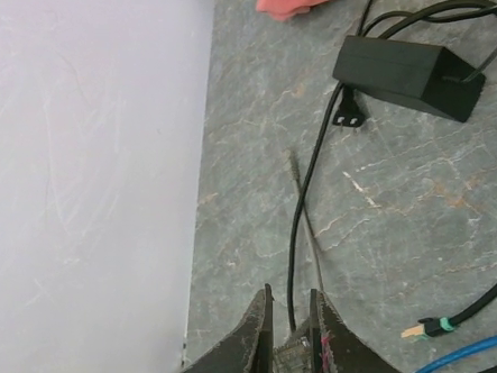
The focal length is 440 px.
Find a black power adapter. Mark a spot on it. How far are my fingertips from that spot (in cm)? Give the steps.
Where the fingertips would meet: at (294, 300), depth ≈ 14.9 cm
Black power adapter: at (415, 75), depth ≈ 29.7 cm
Ahead = object depth − fingertip depth = 29.7 − 14.9 = 14.8 cm
Right of the fingertips ≈ 8.1 cm
Down from the fingertips ≈ -13.2 cm
Total distance = √(ahead² + right² + down²) = √(14.8² + 8.1² + (-13.2)²) = 21.4 cm
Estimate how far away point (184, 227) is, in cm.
78.4
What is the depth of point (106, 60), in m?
0.69
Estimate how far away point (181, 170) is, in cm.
77.5
